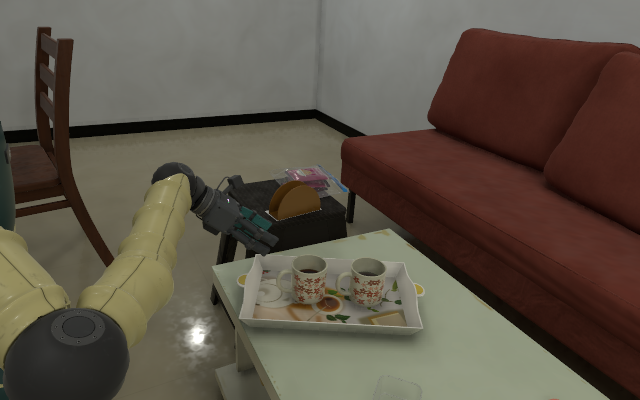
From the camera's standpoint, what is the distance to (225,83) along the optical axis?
12.309 feet

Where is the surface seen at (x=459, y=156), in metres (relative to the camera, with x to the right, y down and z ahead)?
(0.639, -0.199, 2.065)

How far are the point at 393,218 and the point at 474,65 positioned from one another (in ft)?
2.775

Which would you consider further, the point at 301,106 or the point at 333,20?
the point at 301,106

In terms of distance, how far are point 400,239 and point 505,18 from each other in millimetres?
1543

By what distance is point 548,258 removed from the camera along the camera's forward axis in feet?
4.314

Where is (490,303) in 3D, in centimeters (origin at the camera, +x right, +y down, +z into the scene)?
(69.3, 42.1, 183.3)

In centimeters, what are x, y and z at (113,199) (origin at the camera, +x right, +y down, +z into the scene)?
(-113.7, -0.3, 248.3)

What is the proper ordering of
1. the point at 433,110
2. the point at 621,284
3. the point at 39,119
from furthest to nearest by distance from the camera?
the point at 433,110 > the point at 39,119 > the point at 621,284

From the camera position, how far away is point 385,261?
1.233 m

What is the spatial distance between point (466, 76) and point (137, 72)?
244.5cm

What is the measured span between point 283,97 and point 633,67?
115.44 inches

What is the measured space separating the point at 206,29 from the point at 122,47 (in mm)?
637

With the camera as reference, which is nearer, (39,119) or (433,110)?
(39,119)

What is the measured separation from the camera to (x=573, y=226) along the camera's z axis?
1478 mm

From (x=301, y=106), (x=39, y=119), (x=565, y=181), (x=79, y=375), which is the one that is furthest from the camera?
(x=301, y=106)

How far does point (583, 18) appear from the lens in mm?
1971

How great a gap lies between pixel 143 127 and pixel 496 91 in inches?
105.44

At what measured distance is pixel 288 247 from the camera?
1.406 metres

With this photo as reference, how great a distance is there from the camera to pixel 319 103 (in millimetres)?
4182

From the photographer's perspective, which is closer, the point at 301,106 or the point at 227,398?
the point at 227,398

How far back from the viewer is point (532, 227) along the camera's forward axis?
1456 millimetres

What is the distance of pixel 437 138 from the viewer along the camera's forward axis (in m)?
2.309
